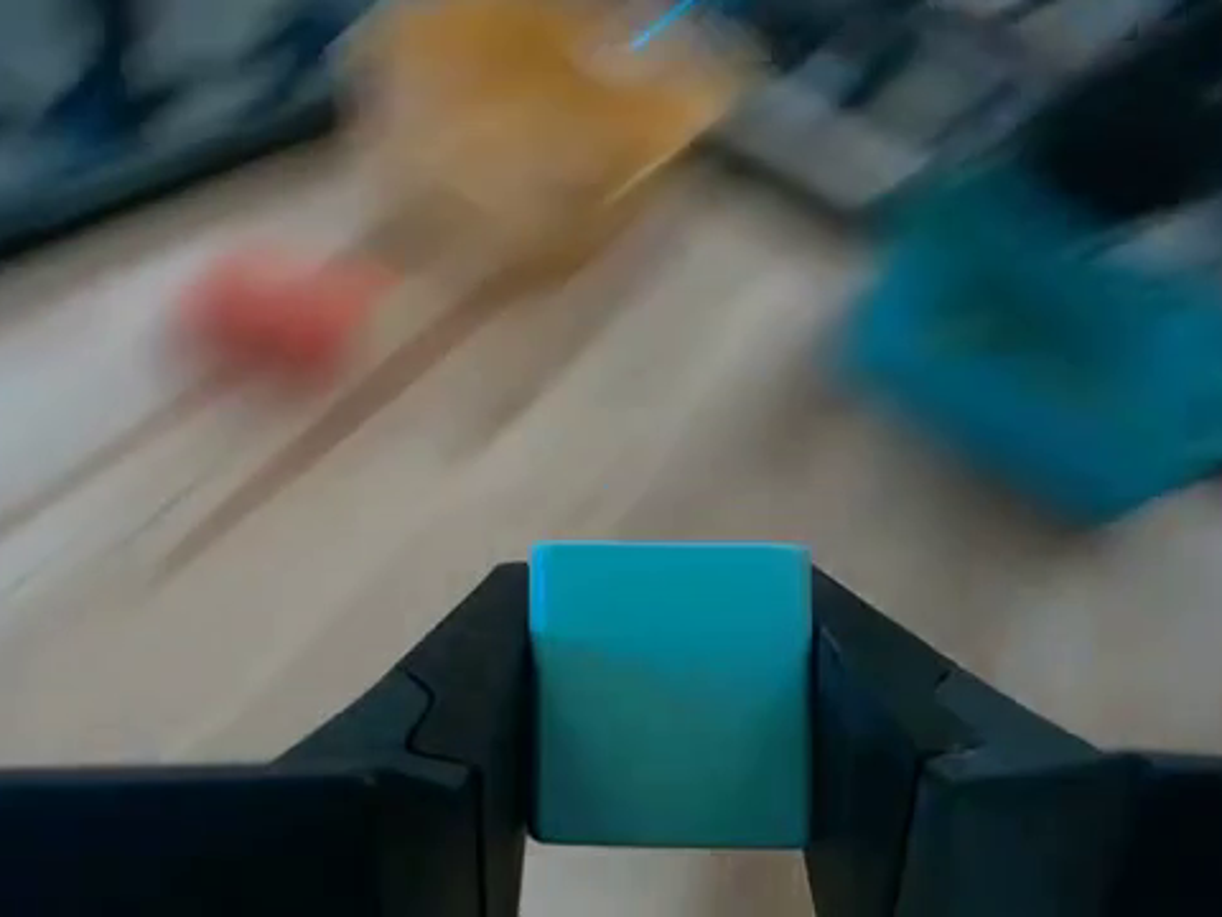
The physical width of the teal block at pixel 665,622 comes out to 0.027 m.
